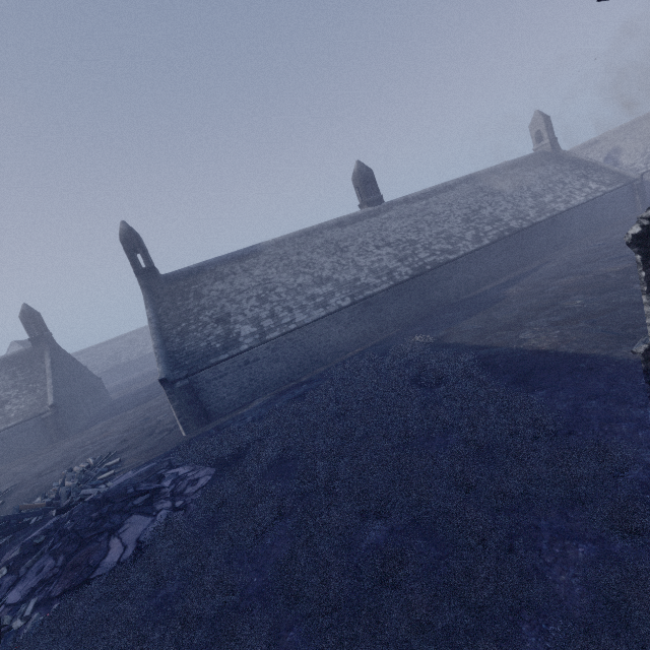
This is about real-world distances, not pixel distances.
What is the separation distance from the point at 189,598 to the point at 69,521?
296 inches

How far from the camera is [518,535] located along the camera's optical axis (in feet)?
17.7

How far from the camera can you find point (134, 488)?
1164cm

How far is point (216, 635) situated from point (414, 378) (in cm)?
988

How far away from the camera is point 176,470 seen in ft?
42.1

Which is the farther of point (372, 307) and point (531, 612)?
point (372, 307)

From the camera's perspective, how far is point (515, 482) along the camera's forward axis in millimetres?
5848

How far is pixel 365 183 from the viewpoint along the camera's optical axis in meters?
28.1

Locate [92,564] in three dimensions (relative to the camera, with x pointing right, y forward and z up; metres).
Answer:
(-6.15, 8.62, -6.34)

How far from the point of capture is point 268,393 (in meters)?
18.6

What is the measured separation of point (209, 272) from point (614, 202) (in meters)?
36.1

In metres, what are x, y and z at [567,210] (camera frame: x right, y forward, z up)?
(20.33, 27.28, 9.59)

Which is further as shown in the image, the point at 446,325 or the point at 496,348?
the point at 446,325

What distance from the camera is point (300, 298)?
68.3ft

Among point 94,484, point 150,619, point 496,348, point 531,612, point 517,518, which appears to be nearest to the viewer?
point 531,612

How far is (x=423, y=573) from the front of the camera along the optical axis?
4.95m

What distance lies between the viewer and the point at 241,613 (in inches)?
233

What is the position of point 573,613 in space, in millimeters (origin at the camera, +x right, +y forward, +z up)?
(3158, 4133, -3674)

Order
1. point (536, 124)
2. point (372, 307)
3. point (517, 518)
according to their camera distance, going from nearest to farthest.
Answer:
point (517, 518)
point (372, 307)
point (536, 124)

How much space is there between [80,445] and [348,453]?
80.1 ft

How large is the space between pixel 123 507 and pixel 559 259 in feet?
95.5

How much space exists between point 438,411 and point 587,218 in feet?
98.0

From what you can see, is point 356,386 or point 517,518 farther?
point 356,386
